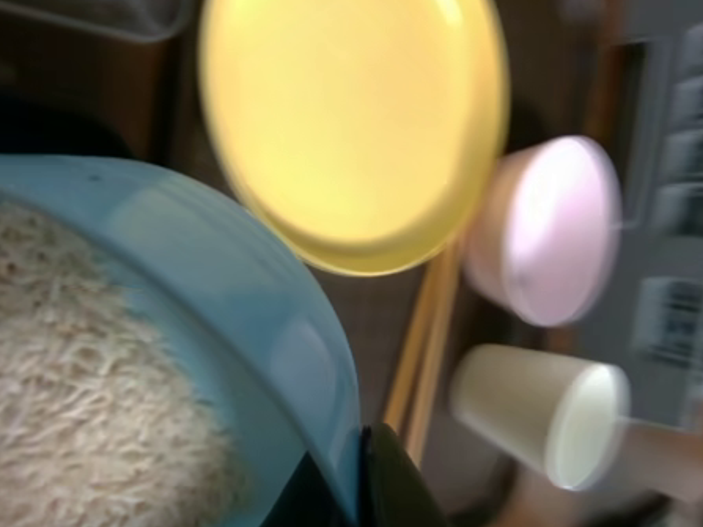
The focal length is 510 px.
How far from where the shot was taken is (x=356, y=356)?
0.29 metres

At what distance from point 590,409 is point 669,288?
0.470 ft

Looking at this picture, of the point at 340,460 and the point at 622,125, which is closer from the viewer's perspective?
the point at 340,460

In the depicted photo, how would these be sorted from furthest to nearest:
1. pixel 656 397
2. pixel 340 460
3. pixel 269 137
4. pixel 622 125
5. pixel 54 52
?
pixel 622 125 > pixel 656 397 > pixel 269 137 > pixel 54 52 > pixel 340 460

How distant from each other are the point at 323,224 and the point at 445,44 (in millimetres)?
129

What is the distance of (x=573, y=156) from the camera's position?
0.33 metres

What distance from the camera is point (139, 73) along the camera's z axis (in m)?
0.20

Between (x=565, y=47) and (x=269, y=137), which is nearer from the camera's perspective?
(x=269, y=137)

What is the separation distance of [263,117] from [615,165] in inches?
12.26

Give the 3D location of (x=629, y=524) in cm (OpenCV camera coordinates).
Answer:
(31.3, 29.3, 56.7)

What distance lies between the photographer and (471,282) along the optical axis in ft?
1.13

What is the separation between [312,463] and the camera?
0.07 m

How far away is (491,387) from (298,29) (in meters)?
0.23

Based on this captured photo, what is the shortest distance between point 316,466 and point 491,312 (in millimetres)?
311

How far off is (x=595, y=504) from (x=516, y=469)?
0.547 ft

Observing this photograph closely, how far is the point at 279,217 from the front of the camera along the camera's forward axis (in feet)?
0.81

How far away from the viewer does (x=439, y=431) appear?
0.35 metres

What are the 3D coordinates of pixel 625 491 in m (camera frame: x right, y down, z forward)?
(0.298, 0.249, 0.551)

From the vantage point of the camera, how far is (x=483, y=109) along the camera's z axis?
12.04 inches

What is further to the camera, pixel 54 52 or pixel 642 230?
pixel 642 230

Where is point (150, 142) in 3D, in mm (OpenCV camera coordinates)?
(-83, -50, 211)

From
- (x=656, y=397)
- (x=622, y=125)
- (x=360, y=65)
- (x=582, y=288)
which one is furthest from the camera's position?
(x=622, y=125)

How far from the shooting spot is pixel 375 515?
2.41 inches
